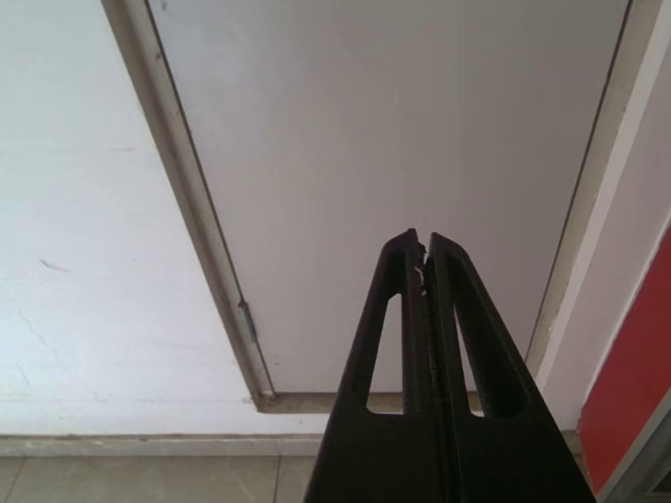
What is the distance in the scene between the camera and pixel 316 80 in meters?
0.646

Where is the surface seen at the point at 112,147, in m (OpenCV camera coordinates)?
(-0.269, -0.125, 0.694)

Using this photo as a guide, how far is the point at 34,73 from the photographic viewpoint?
2.079 ft

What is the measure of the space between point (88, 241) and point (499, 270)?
60.4 cm

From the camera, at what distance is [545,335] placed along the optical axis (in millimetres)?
942

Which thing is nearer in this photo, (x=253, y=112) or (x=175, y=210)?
(x=253, y=112)

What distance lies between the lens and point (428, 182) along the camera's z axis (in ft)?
2.408

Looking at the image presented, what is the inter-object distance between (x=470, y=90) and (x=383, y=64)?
4.13 inches

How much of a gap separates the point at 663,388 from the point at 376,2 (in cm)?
61.7

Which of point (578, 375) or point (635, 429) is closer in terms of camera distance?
point (635, 429)

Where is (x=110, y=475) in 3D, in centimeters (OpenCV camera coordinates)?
(-49.9, 50.0, 124.3)

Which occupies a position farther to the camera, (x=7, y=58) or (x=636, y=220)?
(x=636, y=220)

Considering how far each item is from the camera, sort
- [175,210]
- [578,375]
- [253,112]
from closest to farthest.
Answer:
[253,112] → [175,210] → [578,375]

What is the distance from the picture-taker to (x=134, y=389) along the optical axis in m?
1.086

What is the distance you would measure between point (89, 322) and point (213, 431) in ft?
1.298

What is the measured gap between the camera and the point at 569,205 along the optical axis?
0.746m

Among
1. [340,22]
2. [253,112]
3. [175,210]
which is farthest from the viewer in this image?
[175,210]

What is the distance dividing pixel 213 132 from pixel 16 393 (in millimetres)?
766

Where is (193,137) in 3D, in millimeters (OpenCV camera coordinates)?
(-177, -141, 710)

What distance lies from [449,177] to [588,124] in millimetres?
178

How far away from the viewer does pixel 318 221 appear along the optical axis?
795mm

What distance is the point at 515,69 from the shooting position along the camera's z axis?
24.31 inches

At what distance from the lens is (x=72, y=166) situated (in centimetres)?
71.9
